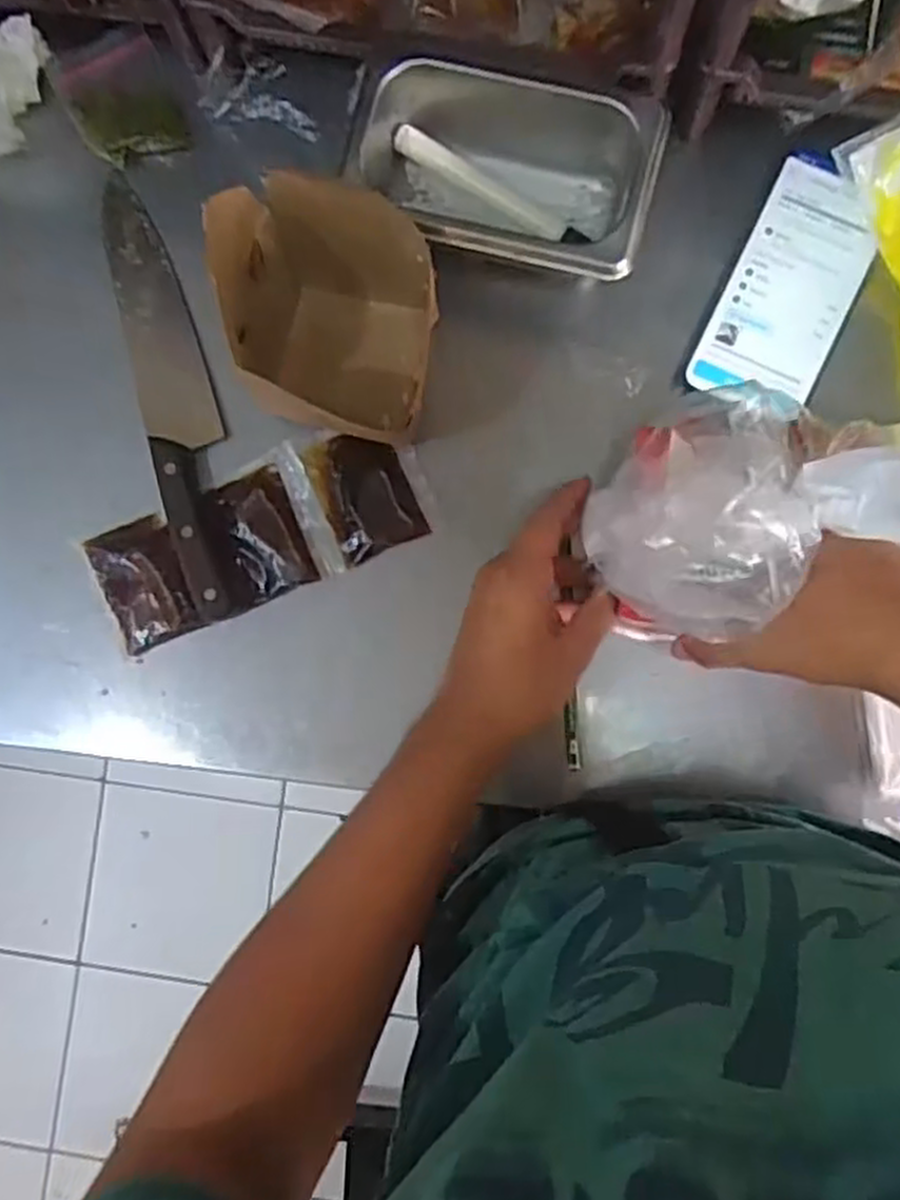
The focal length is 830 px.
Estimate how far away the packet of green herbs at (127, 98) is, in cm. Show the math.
Edges: (109, 33), (167, 154)
True size across the view ≈ 8.5 cm
Size in pixels = √((167 - 109)² + (154 - 33)²) = 134 px
Distance from the camera = focal length × true size / size in pixels = 830 × 8.5 / 134 = 52.6 cm
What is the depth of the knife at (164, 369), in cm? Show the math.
Edges: (117, 170), (220, 621)
True size across the view ≈ 28.3 cm
Size in pixels = √((220 - 117)² + (621 - 170)²) = 463 px
Distance from the camera = focal length × true size / size in pixels = 830 × 28.3 / 463 = 50.7 cm
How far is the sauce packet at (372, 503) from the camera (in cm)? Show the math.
Edges: (332, 436), (381, 554)
True size across the view ≈ 7.8 cm
Size in pixels = √((381 - 332)² + (554 - 436)²) = 128 px
Distance from the camera = focal length × true size / size in pixels = 830 × 7.8 / 128 = 50.6 cm
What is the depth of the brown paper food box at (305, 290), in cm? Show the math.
Edges: (323, 177), (323, 429)
True size across the view ≈ 14.3 cm
Size in pixels = 429 - 177 = 252 px
Distance from the camera = focal length × true size / size in pixels = 830 × 14.3 / 252 = 47.1 cm
